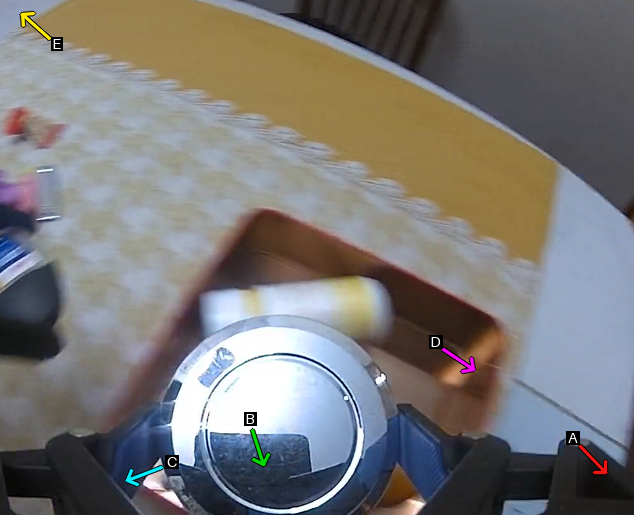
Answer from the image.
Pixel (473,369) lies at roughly 298 millimeters from the camera.
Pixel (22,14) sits 510 millimeters from the camera.
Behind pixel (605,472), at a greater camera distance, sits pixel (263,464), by 46 millimeters.
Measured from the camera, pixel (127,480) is 98 millimeters away.
